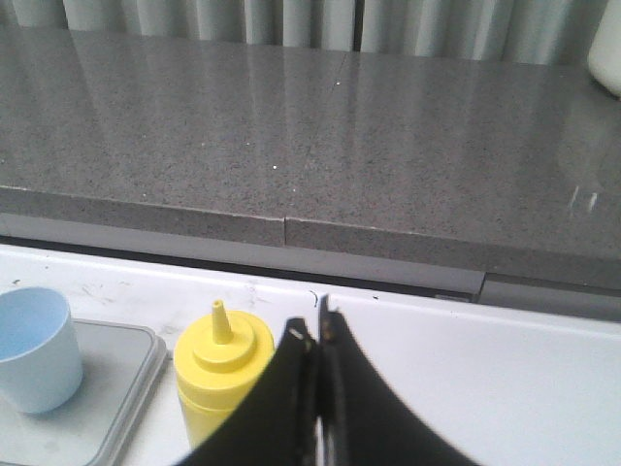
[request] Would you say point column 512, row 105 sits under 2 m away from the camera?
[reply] yes
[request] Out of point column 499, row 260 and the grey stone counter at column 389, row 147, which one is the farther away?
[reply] the grey stone counter at column 389, row 147
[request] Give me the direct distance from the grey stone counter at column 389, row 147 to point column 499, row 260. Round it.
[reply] 0.24 m
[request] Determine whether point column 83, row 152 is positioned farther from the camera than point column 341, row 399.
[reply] yes
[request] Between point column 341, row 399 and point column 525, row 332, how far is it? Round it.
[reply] 0.51 m
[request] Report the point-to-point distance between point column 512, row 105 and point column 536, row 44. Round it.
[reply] 0.30 m
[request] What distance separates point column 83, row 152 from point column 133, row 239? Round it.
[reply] 0.14 m
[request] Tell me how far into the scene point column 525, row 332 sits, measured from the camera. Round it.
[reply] 0.52 m
